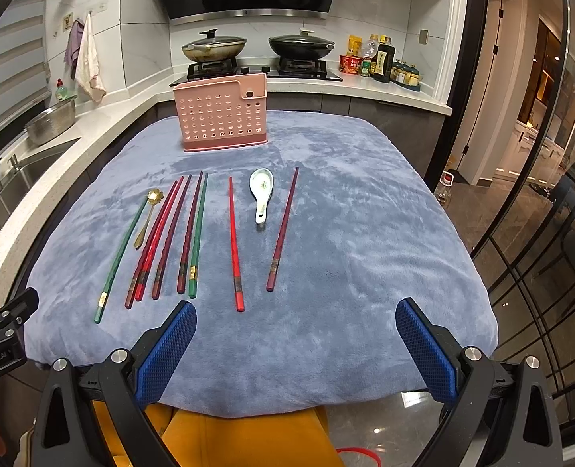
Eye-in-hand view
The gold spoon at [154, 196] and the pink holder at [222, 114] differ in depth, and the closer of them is the gold spoon.
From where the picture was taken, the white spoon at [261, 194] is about 14.5 inches away.
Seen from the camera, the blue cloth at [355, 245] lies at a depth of 11.8 inches.
